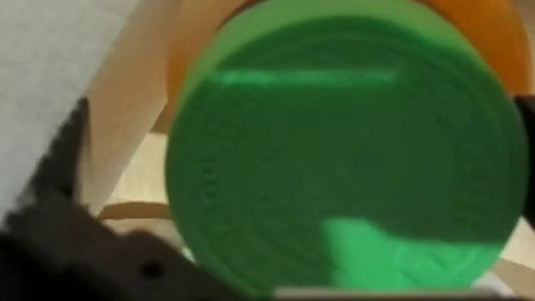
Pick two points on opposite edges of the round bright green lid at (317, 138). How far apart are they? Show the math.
Real size ≈ 6.6 cm
Edge pixels: (168, 144), (523, 131)
Size in the image = √((523 − 168)² + (144 − 131)²) = 355 px
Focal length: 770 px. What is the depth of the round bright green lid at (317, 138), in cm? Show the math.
Distance = focal length × real size ÷ size in the image = 770 × 6.6 ÷ 355 = 14.3 cm
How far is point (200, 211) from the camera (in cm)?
15.5
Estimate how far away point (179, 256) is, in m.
0.10
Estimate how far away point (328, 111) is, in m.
0.14
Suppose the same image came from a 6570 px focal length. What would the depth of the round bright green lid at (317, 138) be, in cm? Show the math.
Distance = focal length × real size ÷ size in the image = 6570 × 6.6 ÷ 355 = 122.1 cm
